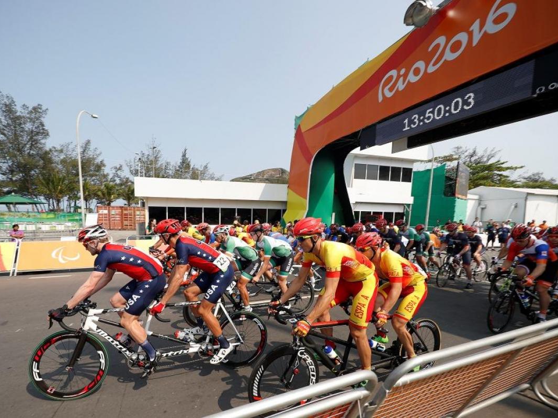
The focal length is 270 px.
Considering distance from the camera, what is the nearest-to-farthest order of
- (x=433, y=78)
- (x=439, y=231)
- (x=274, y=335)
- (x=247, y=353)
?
(x=247, y=353) → (x=274, y=335) → (x=433, y=78) → (x=439, y=231)

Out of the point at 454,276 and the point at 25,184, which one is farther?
the point at 25,184

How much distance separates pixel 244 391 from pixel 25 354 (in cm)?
336

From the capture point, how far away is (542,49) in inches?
213

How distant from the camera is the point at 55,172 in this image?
31.5m

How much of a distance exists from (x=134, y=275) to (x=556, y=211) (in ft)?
130

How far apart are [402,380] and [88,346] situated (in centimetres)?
375

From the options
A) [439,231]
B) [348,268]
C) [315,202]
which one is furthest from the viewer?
[315,202]

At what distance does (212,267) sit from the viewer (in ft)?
12.5

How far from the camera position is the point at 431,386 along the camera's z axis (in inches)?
65.2

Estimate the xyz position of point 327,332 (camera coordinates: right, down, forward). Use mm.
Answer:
(561, 1424, 3121)

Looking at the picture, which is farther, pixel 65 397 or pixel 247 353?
pixel 247 353

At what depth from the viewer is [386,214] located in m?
23.5

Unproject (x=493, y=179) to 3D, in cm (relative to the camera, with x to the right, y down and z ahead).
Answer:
(3267, -450, 4008)

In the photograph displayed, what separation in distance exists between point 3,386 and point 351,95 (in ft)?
40.6

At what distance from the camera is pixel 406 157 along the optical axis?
895 inches

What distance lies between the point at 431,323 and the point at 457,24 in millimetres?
7736

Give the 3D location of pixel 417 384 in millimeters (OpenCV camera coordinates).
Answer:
(798, 1013, 1539)

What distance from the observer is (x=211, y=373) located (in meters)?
3.59

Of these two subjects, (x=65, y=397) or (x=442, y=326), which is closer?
(x=65, y=397)

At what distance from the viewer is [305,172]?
16.3 m

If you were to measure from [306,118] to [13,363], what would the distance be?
1550cm

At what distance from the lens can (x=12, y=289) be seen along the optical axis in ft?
24.3
